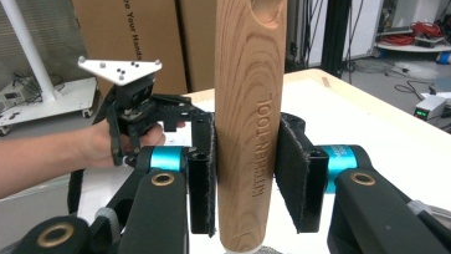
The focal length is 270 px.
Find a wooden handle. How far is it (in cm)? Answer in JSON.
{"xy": [251, 21], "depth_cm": 7.7}
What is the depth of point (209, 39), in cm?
186.5
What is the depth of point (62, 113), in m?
1.835
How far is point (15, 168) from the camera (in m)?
0.350
